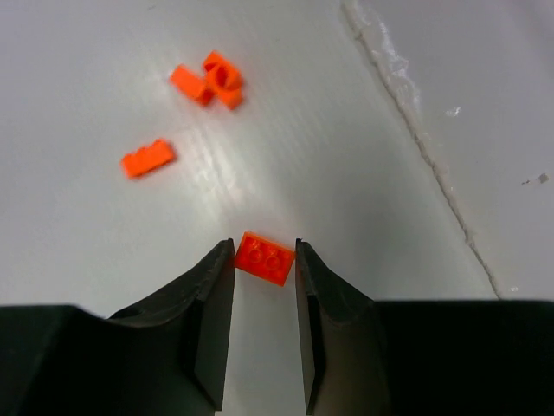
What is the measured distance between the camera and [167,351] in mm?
58

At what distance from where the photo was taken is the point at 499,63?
0.161 meters

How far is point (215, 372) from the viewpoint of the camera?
0.321 feet

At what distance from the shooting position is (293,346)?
0.173 m

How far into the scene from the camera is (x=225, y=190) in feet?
0.554

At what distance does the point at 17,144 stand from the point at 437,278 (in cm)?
22.1

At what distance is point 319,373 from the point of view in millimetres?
63

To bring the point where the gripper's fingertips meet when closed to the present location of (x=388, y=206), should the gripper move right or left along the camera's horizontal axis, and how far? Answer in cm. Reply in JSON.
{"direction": "right", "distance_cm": 6.1}

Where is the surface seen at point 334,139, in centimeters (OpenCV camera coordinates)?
(2.7, -3.4, 16.8)

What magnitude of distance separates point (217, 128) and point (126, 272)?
86 mm

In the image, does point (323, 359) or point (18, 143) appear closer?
point (323, 359)

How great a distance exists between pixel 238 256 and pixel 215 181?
0.041 metres

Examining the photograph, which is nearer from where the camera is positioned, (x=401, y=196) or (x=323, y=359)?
(x=323, y=359)

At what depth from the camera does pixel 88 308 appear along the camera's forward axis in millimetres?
171

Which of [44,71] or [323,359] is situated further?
[44,71]

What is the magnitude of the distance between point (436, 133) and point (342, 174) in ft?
0.162

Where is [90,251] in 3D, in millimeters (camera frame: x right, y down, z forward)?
(-96, 22, 170)

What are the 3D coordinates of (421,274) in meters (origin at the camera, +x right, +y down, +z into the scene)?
(0.071, 0.033, 0.171)

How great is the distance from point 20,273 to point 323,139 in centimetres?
16.7

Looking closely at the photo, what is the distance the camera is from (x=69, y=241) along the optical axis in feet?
0.557

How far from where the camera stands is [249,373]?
0.173 m

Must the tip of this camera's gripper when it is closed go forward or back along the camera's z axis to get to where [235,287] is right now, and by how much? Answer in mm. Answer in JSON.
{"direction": "forward", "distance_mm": 22}

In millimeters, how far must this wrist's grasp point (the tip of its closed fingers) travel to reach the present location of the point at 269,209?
27

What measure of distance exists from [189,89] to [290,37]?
5.7cm

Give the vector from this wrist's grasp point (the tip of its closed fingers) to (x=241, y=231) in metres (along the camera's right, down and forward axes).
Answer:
(-0.013, -0.007, 0.021)
